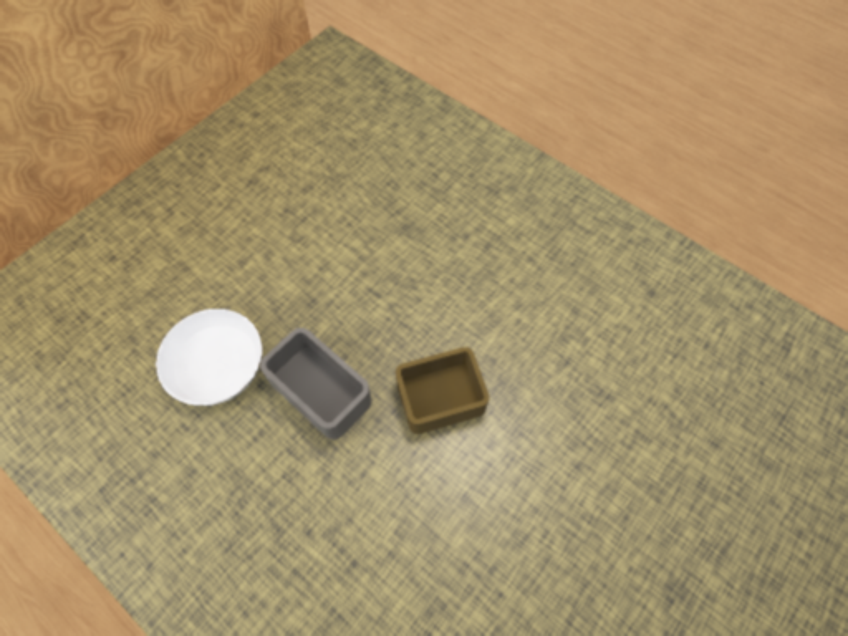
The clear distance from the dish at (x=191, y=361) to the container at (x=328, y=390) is 1.0 cm.
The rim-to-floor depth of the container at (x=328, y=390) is 4.0 cm.
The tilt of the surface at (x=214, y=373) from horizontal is 0 deg.
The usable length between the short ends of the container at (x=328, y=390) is 10.6 cm.
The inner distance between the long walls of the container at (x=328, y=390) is 5.7 cm.
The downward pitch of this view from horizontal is 63 deg.
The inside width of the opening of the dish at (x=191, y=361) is 11.7 cm.
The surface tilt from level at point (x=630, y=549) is 0 deg.
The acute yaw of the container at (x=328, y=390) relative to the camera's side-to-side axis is 42 deg.
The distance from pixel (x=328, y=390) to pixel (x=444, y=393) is 13.6 cm.
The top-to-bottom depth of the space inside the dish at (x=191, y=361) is 2.3 cm.
